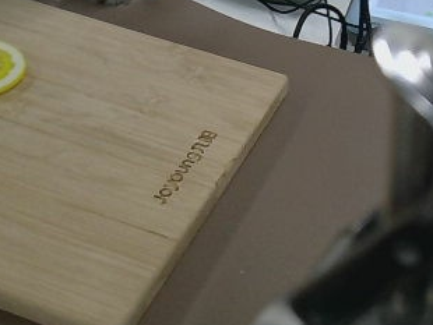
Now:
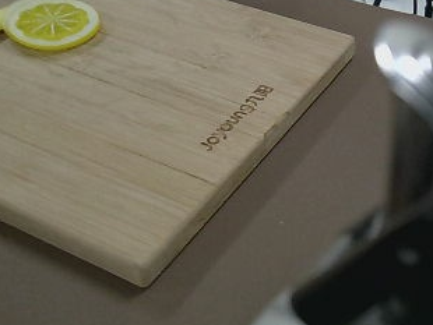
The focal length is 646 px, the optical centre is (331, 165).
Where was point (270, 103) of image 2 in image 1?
[216, 150]
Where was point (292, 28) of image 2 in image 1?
[226, 68]
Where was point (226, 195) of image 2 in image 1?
[185, 248]
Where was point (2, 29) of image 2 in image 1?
out of view
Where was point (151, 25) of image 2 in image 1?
[80, 66]
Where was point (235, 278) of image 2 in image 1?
out of view
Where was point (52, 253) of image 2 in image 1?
[12, 322]
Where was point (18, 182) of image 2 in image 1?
out of view
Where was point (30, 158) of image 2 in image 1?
out of view
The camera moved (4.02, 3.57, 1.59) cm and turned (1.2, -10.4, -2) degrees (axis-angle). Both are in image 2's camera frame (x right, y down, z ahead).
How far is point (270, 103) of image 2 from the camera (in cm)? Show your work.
Match in image 1: (216, 150)
Lens distortion: small
Corrected for the turn = (216, 150) rotated by (-1.2, 10.4, 2) degrees = (335, 162)
Shift in x = 335 - 270 = 65 px
Pixels from centre = 335 - 331 = 4 px
Depth = (focal length × move right - pixels from centre × move ahead) / shift = (646 × 4.02 - 4 × 1.59) / 65 = (2596.92 - 6.36) / 65 = 2590.56 / 65 = 39.9 cm
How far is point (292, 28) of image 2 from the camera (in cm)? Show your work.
Match in image 1: (226, 68)
Lens distortion: small
Corrected for the turn = (226, 68) rotated by (-1.2, 10.4, 2) degrees = (347, 81)
Shift in x = 347 - 292 = 55 px
Pixels from centre = 347 - 331 = 16 px
Depth = (focal length × move right - pixels from centre × move ahead) / shift = (646 × 4.02 - 16 × 1.59) / 55 = (2596.92 - 25.44) / 55 = 2571.48 / 55 = 46.8 cm
